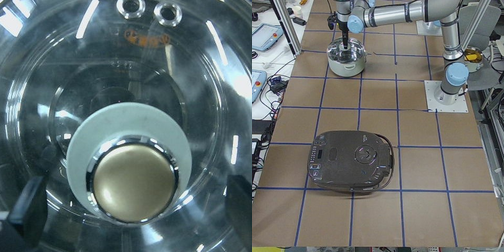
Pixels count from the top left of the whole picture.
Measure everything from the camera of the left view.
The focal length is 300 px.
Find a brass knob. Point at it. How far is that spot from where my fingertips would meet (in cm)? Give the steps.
Where the fingertips would meet: pixel (135, 184), depth ≈ 15.9 cm
Brass knob: pixel (133, 183), depth ≈ 13.8 cm
Ahead = object depth − fingertip depth = 13.8 − 15.9 = -2.1 cm
Right of the fingertips ≈ -0.3 cm
Down from the fingertips ≈ -0.6 cm
Total distance = √(ahead² + right² + down²) = √((-2.1)² + (-0.3)² + (-0.6)²) = 2.2 cm
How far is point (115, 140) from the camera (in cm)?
14.0
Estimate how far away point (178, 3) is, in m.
0.191
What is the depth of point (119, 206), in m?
0.139
